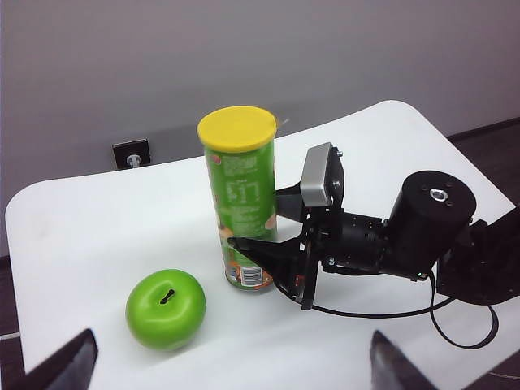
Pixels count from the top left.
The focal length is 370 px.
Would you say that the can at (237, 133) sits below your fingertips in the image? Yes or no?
no
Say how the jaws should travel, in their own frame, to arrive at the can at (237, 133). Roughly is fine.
2 centimetres left; 2 centimetres down; 22 centimetres forward
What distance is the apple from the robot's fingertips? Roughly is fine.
30 centimetres
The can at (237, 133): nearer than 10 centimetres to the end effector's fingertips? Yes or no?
no
